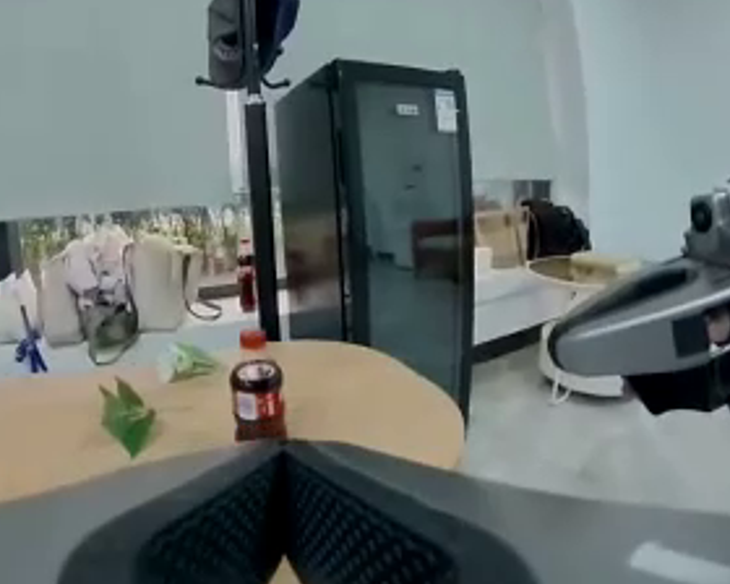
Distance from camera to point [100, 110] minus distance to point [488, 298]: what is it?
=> -712 millimeters
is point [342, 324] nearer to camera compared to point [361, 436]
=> no
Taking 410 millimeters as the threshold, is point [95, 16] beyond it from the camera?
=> yes
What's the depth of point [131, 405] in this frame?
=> 482 millimeters
